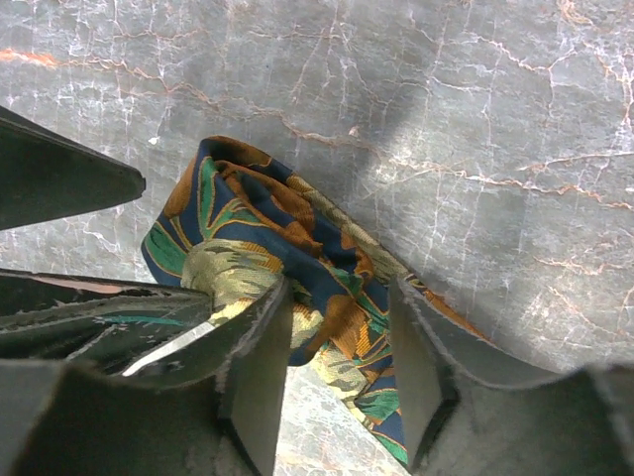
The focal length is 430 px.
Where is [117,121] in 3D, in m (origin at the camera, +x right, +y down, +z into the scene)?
(-0.103, -0.060, 0.228)

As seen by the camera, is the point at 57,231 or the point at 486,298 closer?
the point at 486,298

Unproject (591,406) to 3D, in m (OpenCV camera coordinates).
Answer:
(0.021, 0.013, 0.031)

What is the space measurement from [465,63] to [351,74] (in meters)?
0.045

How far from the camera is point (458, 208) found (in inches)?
6.39

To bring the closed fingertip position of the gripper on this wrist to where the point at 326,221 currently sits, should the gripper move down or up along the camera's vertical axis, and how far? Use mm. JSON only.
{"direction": "up", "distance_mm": 24}

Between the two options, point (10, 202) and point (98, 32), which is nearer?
point (10, 202)

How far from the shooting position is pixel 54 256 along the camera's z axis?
0.258 metres

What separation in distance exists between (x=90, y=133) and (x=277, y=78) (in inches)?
4.54

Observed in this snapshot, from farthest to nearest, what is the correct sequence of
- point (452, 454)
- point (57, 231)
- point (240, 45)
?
point (57, 231) → point (240, 45) → point (452, 454)

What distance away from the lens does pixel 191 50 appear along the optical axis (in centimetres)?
20.4

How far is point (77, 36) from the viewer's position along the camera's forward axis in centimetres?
23.2

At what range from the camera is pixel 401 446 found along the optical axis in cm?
16.9

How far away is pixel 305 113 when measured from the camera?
0.604 feet

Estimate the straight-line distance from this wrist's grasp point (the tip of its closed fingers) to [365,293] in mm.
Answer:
16

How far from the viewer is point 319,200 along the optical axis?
0.603 ft

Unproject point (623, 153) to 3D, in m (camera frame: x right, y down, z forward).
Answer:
(0.104, -0.029, 0.138)

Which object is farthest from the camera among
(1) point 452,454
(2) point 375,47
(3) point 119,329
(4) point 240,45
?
(4) point 240,45

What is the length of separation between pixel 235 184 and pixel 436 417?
0.337 ft

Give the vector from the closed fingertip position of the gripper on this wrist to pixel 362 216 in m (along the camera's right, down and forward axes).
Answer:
(0.011, -0.026, 0.029)

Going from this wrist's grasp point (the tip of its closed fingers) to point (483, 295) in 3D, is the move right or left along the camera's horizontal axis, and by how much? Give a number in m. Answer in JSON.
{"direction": "right", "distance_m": 0.056}

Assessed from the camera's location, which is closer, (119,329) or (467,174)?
(119,329)

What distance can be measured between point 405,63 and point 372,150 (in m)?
0.035

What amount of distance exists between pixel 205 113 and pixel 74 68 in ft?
0.291

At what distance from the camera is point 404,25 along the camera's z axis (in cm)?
16.3

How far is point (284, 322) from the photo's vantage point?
0.387ft

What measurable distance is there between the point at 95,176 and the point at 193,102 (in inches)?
2.36
